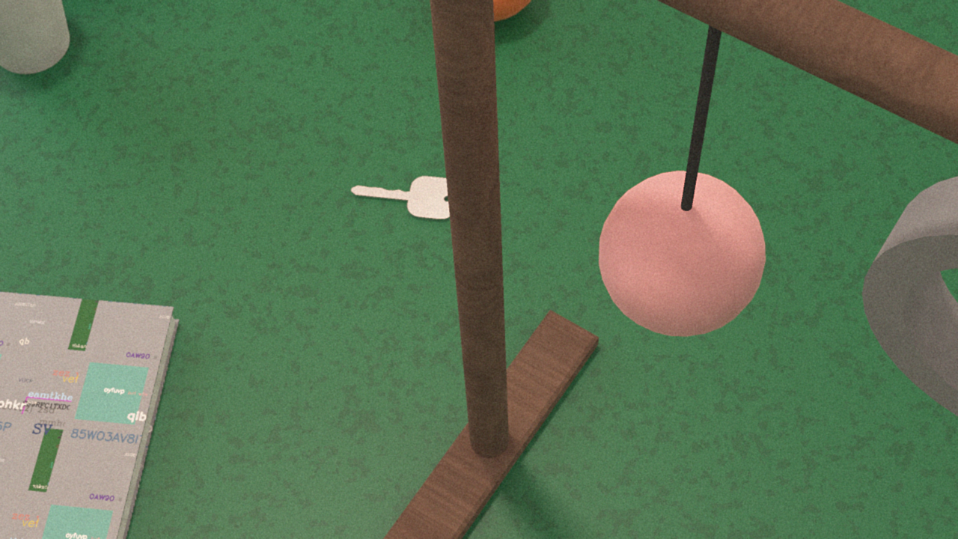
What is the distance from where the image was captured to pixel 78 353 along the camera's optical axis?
781mm

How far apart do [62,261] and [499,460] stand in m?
0.271

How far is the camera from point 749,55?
2.900ft

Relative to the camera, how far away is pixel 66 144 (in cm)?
86.7

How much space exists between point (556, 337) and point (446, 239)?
90mm

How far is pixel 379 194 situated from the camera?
33.07 inches

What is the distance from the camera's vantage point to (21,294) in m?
0.800

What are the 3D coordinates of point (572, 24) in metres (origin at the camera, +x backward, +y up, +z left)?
(-0.900, 0.146, -0.056)

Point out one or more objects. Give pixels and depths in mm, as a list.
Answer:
- ball [682,254]: 474 mm

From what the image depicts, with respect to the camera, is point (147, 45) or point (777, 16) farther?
point (147, 45)

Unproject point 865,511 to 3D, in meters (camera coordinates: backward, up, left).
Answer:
(-0.741, -0.119, -0.190)

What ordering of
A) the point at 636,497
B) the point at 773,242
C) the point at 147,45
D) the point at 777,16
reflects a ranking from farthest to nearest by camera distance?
1. the point at 147,45
2. the point at 773,242
3. the point at 636,497
4. the point at 777,16

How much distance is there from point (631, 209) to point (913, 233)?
9.7 centimetres

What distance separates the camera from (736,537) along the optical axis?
2.415 ft

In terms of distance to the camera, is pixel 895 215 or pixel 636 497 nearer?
pixel 636 497

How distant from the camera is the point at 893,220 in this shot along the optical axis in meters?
0.824

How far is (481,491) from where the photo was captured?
2.426 ft

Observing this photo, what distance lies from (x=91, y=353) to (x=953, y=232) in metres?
0.500
